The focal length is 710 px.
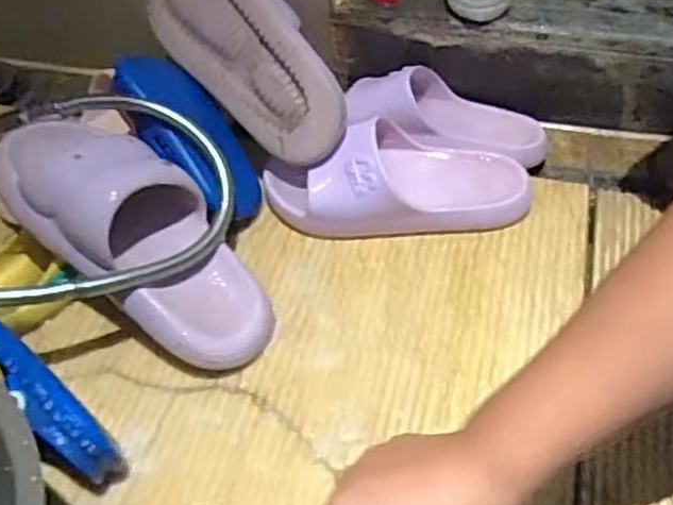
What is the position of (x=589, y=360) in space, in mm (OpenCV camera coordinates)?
(122, 52, 340)

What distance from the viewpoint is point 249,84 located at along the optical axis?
647 millimetres

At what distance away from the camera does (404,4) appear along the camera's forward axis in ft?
2.296

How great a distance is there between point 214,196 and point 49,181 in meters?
0.136

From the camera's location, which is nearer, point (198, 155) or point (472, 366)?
point (472, 366)

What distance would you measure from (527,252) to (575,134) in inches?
7.08

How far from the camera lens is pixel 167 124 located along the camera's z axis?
62.2cm

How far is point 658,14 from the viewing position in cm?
64.9

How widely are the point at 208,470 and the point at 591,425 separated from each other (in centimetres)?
29.6

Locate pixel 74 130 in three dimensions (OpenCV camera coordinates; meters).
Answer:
(-0.219, -0.105, 0.610)

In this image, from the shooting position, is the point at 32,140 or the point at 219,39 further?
the point at 219,39

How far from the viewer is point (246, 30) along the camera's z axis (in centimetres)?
64.3

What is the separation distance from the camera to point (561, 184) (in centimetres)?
65.8

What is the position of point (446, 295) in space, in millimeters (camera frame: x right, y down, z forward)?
(94, 35, 604)

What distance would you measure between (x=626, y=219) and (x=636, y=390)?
0.347m

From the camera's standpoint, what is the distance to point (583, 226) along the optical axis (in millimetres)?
631

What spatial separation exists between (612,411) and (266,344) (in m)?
0.304

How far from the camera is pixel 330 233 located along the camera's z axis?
25.32 inches

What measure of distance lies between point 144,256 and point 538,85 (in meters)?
0.418

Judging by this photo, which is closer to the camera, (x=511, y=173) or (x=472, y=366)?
(x=472, y=366)

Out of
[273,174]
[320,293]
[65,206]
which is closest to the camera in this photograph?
[65,206]

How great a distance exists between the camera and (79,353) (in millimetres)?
607

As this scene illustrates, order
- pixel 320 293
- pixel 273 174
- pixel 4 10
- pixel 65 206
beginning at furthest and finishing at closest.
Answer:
pixel 4 10 → pixel 273 174 → pixel 320 293 → pixel 65 206
